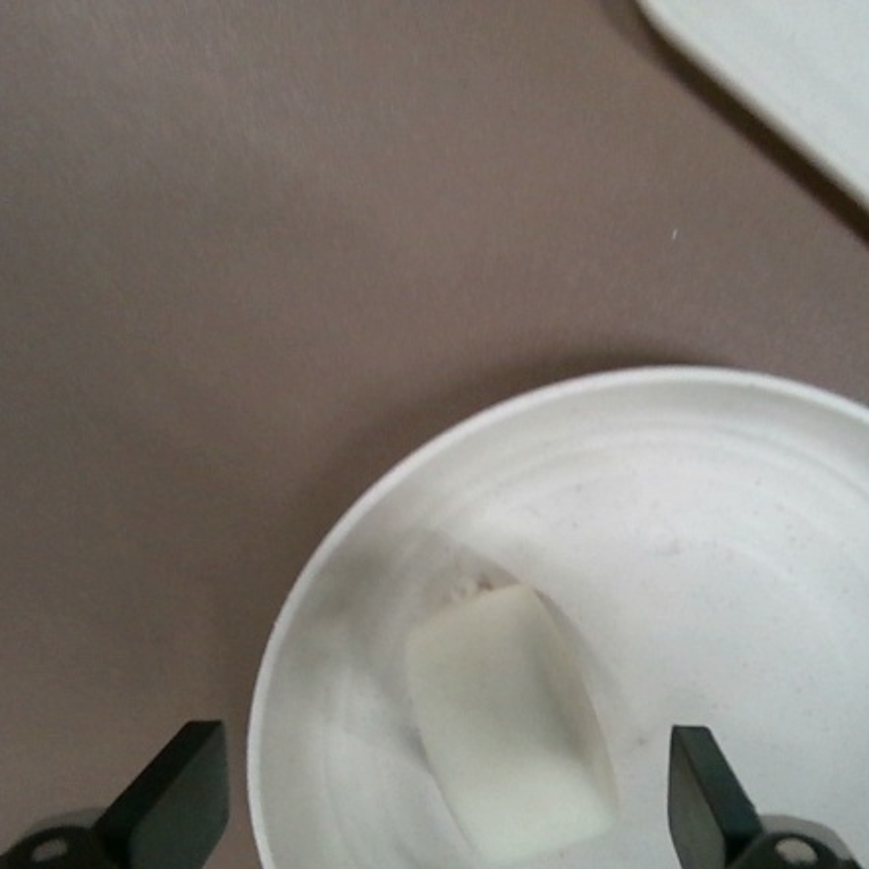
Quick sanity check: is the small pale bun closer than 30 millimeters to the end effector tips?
yes
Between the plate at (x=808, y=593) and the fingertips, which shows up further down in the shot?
the fingertips
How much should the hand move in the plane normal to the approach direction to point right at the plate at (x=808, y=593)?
91 millimeters to the right, 31 millimeters up
